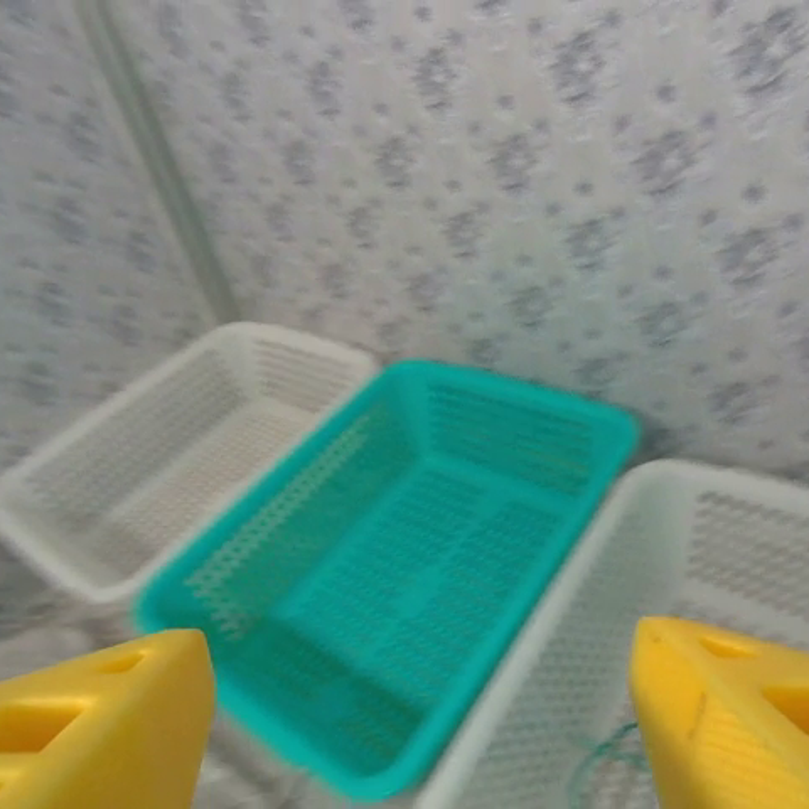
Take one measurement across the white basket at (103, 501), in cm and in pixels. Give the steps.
True span ≈ 35.8 cm
Opposite edges: (32, 564), (292, 331)
Span in the image = √((292 − 32)² + (564 − 331)²) = 349 px
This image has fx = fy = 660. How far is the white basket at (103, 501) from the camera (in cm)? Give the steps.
Depth = focal length × true span ÷ span in the image = 660 × 35.8 ÷ 349 = 67.7 cm
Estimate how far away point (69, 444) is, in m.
0.689
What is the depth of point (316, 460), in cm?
59.9
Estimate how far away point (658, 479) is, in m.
0.479
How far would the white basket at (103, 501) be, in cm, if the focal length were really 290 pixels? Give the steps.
Depth = focal length × true span ÷ span in the image = 290 × 35.8 ÷ 349 = 29.7 cm
